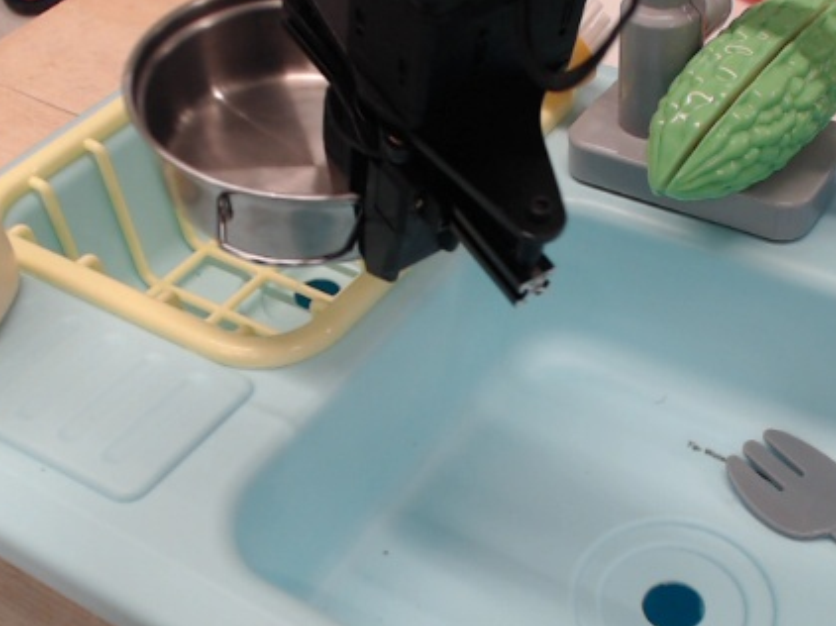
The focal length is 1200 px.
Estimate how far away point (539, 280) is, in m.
0.277
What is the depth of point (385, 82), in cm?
26.4
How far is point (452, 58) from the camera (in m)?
0.251
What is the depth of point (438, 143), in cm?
26.3
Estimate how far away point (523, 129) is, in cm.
26.8
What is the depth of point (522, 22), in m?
0.257
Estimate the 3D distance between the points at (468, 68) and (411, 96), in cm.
1.4
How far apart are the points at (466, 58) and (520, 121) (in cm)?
2.1
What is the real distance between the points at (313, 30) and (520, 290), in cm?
8.7
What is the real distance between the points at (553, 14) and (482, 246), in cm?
5.3
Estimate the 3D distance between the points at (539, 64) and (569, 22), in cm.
1.2
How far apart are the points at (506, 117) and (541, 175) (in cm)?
1.7
